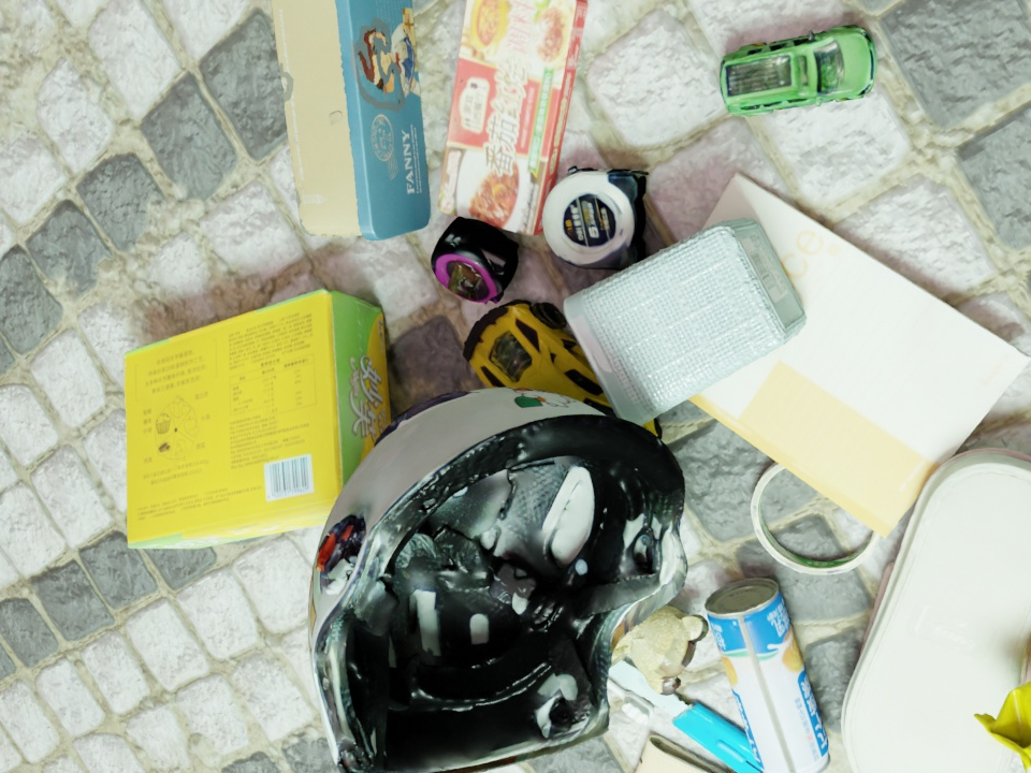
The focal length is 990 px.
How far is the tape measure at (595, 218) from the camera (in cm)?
64.4
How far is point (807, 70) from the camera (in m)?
0.557
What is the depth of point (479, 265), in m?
0.651
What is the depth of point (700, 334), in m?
0.554
